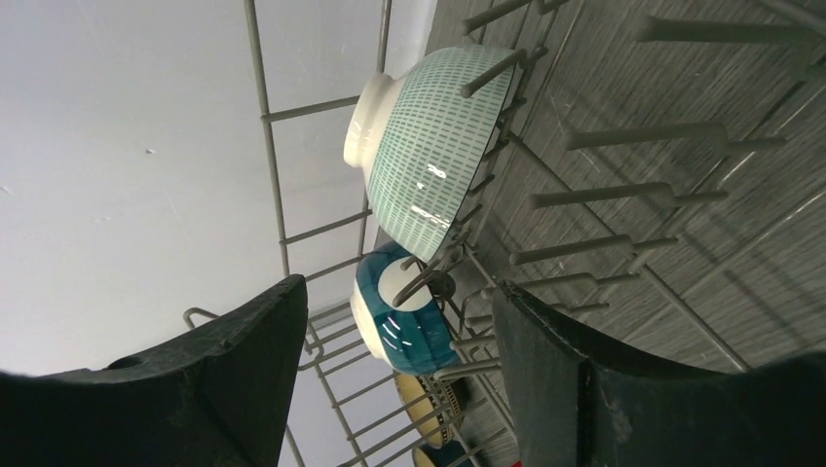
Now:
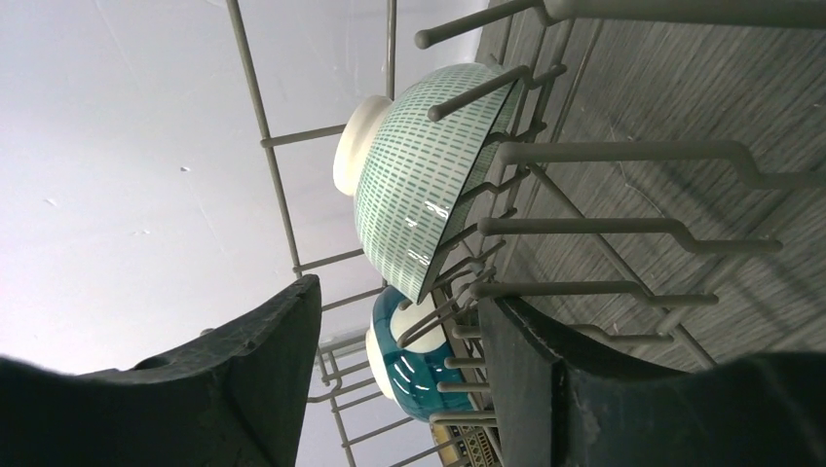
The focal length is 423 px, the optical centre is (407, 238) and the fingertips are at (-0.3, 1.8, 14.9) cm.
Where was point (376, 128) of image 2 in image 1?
[389, 104]
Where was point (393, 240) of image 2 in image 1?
[417, 203]
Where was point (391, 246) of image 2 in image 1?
[414, 209]
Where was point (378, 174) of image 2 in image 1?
[401, 145]
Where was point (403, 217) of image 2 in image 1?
[428, 182]
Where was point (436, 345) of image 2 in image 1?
[424, 303]
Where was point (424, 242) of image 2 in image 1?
[447, 204]
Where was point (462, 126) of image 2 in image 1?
[478, 102]
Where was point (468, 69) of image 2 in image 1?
[472, 51]
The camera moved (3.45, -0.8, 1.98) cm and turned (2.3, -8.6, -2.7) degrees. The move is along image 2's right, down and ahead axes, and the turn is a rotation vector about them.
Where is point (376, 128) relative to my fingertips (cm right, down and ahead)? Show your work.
Match in image 1: (389, 104)
Lens distortion: small
With the camera's turn undone = (389, 104) rotated by (-2.3, 8.6, 2.7) degrees = (458, 123)
Parallax in x = 458 - 376 = 82 px
Pixels from centre = 458 - 407 = 51 px
Depth = (focal length * move right - pixels from centre * move ahead) / parallax = (423 * 3.45 - 51 * 1.98) / 82 = (1459.35 - 100.98) / 82 = 1358.37 / 82 = 16.6 cm
Right of the camera = (x - centre x) * depth / focal length = (376 - 407) * 16.6 / 423 = -1.2 cm
Down from the camera = (y - centre y) * depth / focal length = (128 - 238) * 16.6 / 423 = -4.3 cm
From the fingertips = (right, down, depth) - fingertips = (-1.2, -4.3, 16.6) - (-0.3, 1.8, 14.9) = (-0.9, -6.1, 1.7) cm
Between the fingers? no
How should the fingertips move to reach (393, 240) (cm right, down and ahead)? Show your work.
Match in image 1: (417, 203)
Lens distortion: small
With the camera's turn undone = (417, 203) rotated by (-2.3, 8.6, 2.7) degrees = (482, 222)
Parallax in x = 482 - 393 = 89 px
Pixels from centre = 482 - 407 = 75 px
Depth = (focal length * move right - pixels from centre * move ahead) / parallax = (423 * 3.45 - 75 * 1.98) / 89 = (1459.35 - 148.5) / 89 = 1310.85 / 89 = 14.7 cm
Right of the camera = (x - centre x) * depth / focal length = (393 - 407) * 14.7 / 423 = -0.5 cm
Down from the camera = (y - centre y) * depth / focal length = (240 - 238) * 14.7 / 423 = 0.1 cm
From the fingertips = (right, down, depth) - fingertips = (-0.5, 0.1, 14.7) - (-0.3, 1.8, 14.9) = (-0.2, -1.7, -0.2) cm
Between the fingers? maybe
